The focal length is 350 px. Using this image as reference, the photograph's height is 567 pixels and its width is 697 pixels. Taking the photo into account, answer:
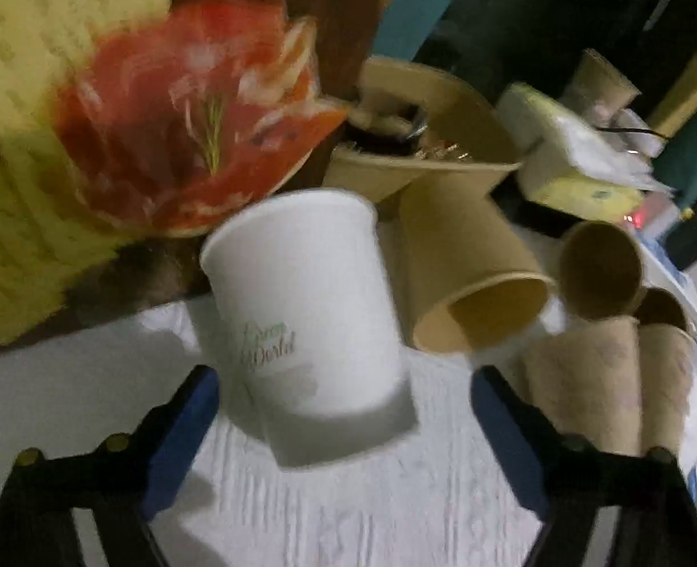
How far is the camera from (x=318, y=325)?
0.111 metres

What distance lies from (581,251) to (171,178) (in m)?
0.263

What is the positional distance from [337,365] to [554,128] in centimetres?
22.0

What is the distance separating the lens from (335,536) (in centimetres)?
12.3

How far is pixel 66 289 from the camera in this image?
0.344 feet

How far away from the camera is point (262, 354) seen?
11.2cm

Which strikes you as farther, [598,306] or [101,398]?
[598,306]

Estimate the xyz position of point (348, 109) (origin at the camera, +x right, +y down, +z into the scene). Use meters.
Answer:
(0.000, -0.061, 0.113)

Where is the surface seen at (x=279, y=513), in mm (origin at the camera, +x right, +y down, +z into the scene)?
(-28, 96, 122)

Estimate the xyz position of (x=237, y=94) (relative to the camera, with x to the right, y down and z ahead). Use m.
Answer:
(-0.031, -0.053, 0.085)

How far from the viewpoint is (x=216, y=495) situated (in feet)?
0.387

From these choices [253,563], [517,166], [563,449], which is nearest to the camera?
[563,449]

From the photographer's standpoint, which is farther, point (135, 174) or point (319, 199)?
point (319, 199)

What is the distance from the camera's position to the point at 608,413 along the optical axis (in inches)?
5.25

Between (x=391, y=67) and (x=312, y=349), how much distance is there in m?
0.222

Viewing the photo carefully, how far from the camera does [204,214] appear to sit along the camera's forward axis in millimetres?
119

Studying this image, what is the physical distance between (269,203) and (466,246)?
3.38 inches

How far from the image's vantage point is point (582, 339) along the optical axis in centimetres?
14.6

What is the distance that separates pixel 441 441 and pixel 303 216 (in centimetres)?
12.8

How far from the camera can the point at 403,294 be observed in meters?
0.199

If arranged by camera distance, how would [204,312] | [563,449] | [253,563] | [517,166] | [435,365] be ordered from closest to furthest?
[563,449], [253,563], [204,312], [435,365], [517,166]

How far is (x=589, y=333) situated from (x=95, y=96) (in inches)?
8.39
